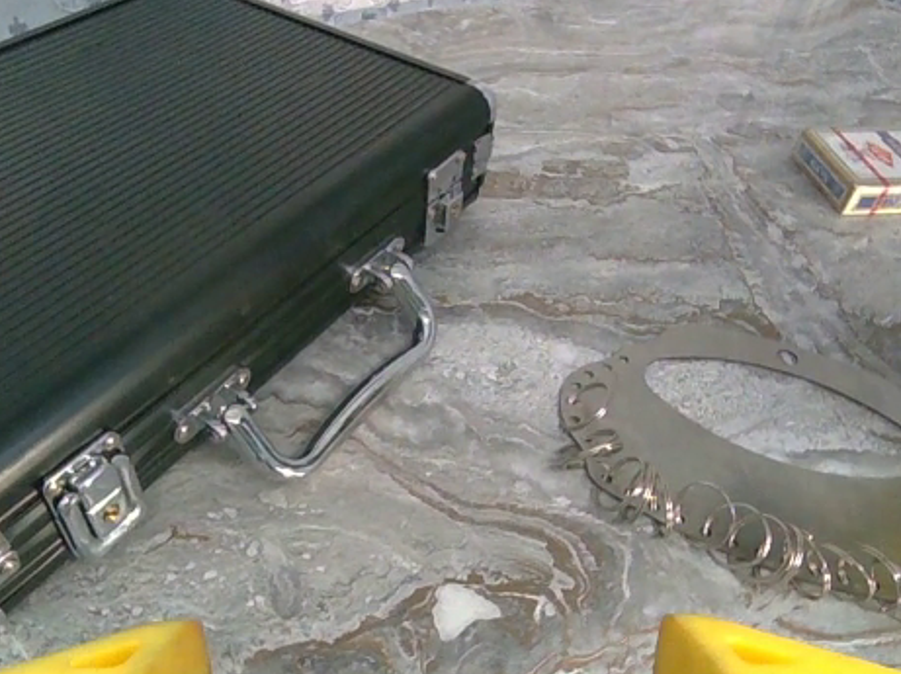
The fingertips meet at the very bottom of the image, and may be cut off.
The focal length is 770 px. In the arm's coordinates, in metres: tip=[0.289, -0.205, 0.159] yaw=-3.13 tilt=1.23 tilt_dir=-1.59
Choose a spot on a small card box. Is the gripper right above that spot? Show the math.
Small card box: pixel (898, 170)
Going straight down, the gripper lands: below the image
Error right in the image: about 0.265 m
Error up in the image: about 0.327 m
Image right, in the arm's axes = (cos(yaw), sin(yaw)) = (cos(-3.13), sin(-3.13)) = (-1.000, -0.012)
Image up, in the arm's axes = (-sin(yaw), cos(yaw)) = (0.012, -1.000)
Move = error right * image right + error up * image up = 0.265 * (-1.000, -0.012) + 0.327 * (0.012, -1.000) = (-0.261, -0.330) m
New position = tip + move = (0.289, -0.205) + (-0.261, -0.330) = (0.028, -0.535) m
Distance to move = sqrt((-0.261)^2 + (-0.330)^2) = 0.421 m
Lined up (within 0.02 m)? 0.421 >= 0.02, so no
